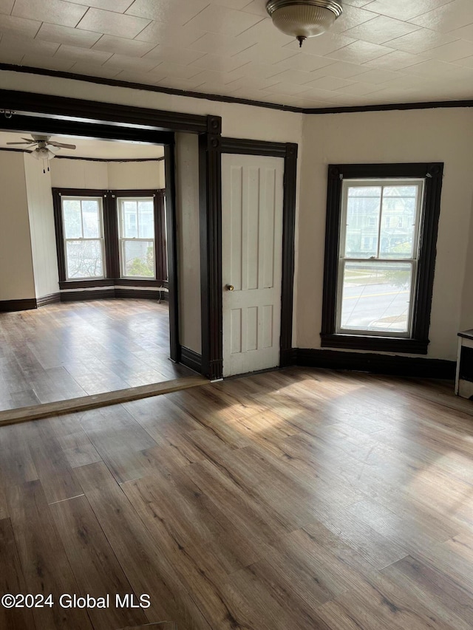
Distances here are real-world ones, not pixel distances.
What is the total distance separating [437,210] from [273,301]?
1861mm

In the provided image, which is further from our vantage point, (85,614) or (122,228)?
(122,228)

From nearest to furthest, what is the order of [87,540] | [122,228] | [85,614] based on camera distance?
[85,614] < [87,540] < [122,228]

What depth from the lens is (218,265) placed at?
454 cm

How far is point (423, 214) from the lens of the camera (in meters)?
4.62

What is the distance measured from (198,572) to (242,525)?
0.39m

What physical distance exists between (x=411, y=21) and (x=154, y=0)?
1443mm

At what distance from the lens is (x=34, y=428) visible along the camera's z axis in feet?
12.0

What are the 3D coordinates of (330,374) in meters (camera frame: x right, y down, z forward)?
(1.01, 0.63, 4.96)

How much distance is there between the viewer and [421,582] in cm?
210

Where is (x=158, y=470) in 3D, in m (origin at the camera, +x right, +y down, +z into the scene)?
(-0.51, 1.02, 3.03)

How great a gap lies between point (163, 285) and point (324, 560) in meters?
7.77

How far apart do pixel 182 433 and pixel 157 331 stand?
3.43 meters

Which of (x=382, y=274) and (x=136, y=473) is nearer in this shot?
(x=136, y=473)

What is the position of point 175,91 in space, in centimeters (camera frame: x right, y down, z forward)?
(-53, -194, 403)

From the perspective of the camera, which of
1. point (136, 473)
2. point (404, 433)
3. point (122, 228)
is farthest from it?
point (122, 228)

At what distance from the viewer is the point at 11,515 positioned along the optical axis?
2.55 metres

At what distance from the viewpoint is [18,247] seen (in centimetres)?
816

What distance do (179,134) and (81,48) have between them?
180 centimetres

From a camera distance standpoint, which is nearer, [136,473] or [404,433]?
[136,473]

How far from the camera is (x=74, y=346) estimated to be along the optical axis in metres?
5.99

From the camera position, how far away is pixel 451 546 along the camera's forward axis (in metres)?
2.33

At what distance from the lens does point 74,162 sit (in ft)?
30.3
